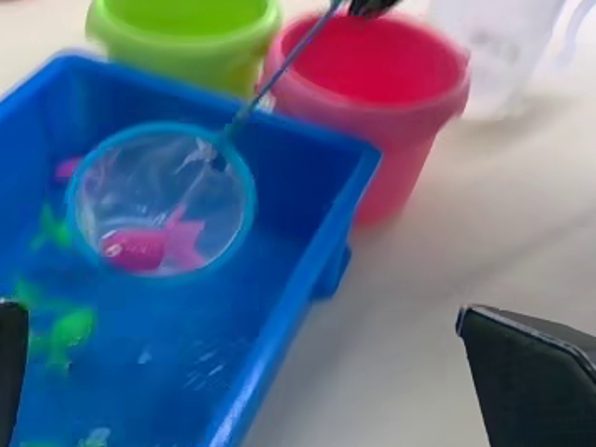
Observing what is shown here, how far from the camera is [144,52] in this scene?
37.0 centimetres

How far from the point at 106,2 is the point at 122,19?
20mm

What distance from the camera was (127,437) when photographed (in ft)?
0.869

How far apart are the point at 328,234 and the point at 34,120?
177 millimetres

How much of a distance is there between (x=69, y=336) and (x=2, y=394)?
0.726 feet

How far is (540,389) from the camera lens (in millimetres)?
79

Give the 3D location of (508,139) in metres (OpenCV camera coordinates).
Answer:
(0.153, -0.061, 0.509)

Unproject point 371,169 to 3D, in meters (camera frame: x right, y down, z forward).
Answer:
(0.033, -0.025, 0.320)

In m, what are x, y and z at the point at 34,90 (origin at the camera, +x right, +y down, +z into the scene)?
(-0.139, -0.070, 0.339)

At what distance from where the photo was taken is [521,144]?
50.8cm

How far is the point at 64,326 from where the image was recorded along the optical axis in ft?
0.963

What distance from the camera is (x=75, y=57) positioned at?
36.2 cm

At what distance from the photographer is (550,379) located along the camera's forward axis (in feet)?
0.254

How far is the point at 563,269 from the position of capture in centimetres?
41.1

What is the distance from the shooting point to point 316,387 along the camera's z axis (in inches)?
12.15
